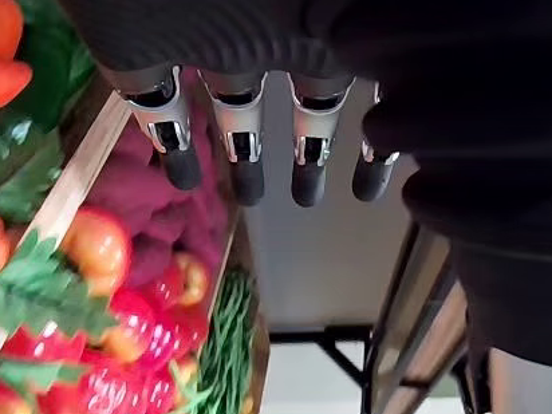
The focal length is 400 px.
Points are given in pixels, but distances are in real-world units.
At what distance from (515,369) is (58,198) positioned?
0.935 ft

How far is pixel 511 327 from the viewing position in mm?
67

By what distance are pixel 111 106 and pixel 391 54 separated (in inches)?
13.30

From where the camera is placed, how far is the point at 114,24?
86 mm

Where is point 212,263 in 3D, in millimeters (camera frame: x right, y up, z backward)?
(-90, -83, -594)

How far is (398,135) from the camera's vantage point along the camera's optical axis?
2.55 inches

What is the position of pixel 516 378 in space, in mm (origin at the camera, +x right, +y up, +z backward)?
(47, -34, -72)

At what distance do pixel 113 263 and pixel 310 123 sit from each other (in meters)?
0.225

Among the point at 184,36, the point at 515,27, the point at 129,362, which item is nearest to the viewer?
the point at 515,27

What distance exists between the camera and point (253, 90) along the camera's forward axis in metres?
0.153

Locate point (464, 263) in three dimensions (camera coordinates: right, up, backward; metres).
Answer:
(0.034, -0.010, -0.069)

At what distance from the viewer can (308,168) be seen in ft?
0.602

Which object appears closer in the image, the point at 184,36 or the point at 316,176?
the point at 184,36

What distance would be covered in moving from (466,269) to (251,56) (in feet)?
0.195

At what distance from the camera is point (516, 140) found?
5.1 cm

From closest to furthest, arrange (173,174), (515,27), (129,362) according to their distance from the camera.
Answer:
(515,27) < (173,174) < (129,362)

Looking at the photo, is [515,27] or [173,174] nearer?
[515,27]

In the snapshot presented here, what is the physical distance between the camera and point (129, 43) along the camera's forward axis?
0.091m

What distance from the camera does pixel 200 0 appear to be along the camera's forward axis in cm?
7.5

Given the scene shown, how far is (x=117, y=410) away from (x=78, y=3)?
36.6cm

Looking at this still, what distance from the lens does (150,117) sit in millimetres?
144

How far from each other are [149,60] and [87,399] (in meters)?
0.316

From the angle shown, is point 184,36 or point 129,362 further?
point 129,362
